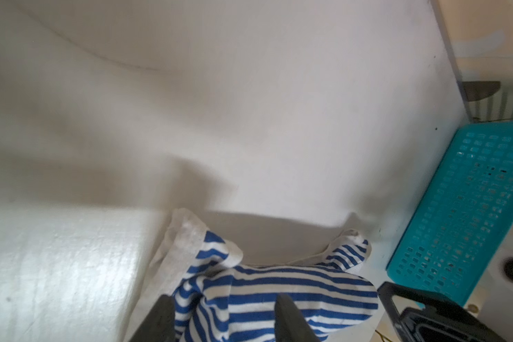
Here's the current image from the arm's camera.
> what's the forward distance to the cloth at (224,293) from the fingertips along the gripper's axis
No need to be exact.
Something like 2 centimetres.
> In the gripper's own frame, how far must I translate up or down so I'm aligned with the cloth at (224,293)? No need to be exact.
It's 2 centimetres down in the gripper's frame.
